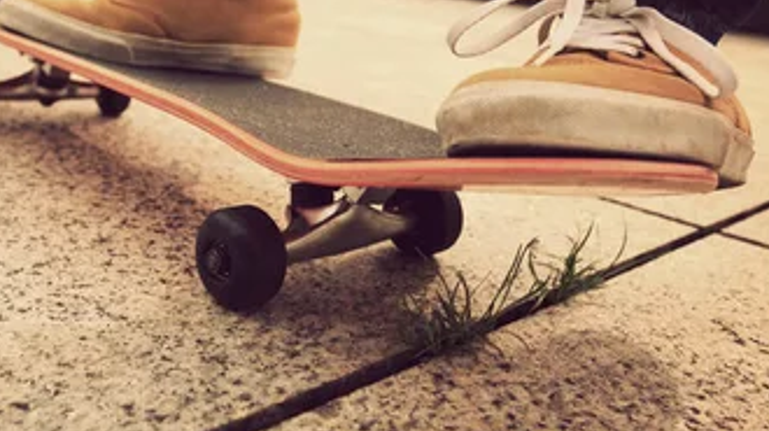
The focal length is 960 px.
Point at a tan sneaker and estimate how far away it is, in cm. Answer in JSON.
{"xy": [600, 85], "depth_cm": 57.8}
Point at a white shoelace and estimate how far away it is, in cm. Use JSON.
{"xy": [597, 31], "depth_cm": 63.4}
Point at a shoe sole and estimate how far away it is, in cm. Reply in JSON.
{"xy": [590, 124], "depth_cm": 56.8}
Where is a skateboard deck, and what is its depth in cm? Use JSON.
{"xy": [311, 124], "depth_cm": 73.5}
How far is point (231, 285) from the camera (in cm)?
57.1
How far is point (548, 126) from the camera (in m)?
0.568
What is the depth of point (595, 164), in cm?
55.4
